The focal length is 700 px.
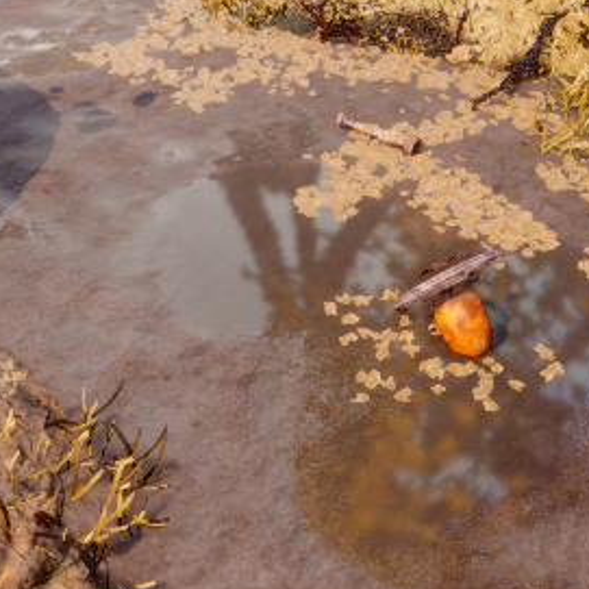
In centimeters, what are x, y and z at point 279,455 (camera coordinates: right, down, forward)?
(-10, 120, 511)

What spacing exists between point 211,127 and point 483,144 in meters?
3.39

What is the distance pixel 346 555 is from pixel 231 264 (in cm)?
321

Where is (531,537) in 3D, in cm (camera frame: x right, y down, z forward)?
(164, 168, 458)

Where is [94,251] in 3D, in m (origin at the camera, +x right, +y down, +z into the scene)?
(-1.91, -0.40, 6.95)

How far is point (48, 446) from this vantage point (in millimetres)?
5127

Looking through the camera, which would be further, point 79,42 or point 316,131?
point 79,42

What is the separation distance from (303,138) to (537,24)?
4129mm

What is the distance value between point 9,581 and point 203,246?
3.65m

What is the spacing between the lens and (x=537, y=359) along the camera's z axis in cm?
587

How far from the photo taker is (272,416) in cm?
540

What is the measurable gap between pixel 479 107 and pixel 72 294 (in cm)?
594

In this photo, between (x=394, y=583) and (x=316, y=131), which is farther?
(x=316, y=131)

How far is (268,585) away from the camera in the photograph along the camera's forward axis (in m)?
4.35

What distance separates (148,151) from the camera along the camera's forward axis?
8400 millimetres

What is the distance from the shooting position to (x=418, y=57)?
416 inches

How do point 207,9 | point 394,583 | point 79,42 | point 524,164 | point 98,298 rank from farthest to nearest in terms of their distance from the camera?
point 207,9 → point 79,42 → point 524,164 → point 98,298 → point 394,583

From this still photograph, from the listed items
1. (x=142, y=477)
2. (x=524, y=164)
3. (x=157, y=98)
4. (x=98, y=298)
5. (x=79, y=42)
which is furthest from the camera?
(x=79, y=42)

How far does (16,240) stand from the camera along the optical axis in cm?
707

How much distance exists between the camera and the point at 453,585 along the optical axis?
4.33 meters

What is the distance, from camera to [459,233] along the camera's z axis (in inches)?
286

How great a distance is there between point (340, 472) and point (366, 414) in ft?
1.95
